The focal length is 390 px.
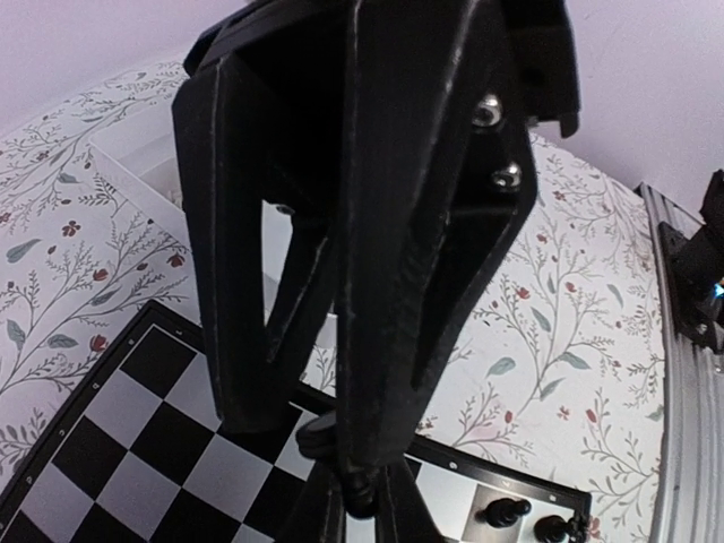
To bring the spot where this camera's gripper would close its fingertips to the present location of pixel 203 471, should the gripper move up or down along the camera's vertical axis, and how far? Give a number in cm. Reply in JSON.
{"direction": "down", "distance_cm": 4.2}

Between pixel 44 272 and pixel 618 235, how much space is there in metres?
0.543

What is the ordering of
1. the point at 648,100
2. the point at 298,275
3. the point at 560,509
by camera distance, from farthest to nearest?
the point at 648,100 → the point at 560,509 → the point at 298,275

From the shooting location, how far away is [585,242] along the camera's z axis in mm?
347

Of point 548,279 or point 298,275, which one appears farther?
point 548,279

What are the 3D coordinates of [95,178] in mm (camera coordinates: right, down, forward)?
(-229, -77, 277)

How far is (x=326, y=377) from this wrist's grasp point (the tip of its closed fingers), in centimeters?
11.9

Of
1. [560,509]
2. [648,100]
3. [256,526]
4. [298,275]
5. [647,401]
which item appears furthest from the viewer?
[648,100]

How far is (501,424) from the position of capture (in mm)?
208

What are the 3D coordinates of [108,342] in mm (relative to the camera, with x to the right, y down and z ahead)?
(-149, 45, 194)

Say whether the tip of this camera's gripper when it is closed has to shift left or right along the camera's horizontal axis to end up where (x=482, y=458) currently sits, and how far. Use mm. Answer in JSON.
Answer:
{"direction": "right", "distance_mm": 70}

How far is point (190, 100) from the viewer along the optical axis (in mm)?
78

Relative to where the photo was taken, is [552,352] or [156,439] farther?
[552,352]

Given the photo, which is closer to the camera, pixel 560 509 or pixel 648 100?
pixel 560 509

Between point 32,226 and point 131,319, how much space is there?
15.2 cm

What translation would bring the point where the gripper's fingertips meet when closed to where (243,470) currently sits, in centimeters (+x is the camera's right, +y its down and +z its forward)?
(-5.3, 4.1, 6.0)

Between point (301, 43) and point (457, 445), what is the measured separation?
205 millimetres

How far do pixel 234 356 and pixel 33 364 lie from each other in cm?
20.1

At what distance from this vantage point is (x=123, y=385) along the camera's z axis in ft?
0.541

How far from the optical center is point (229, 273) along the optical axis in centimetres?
7.2

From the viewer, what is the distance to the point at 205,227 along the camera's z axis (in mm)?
73

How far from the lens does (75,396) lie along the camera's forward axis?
152mm

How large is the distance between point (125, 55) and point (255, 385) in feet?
1.885

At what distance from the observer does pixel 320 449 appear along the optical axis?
80 millimetres

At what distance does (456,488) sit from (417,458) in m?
0.025

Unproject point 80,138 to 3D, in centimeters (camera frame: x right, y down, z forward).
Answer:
(-28.4, -13.0, 30.9)

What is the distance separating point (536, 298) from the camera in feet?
0.924
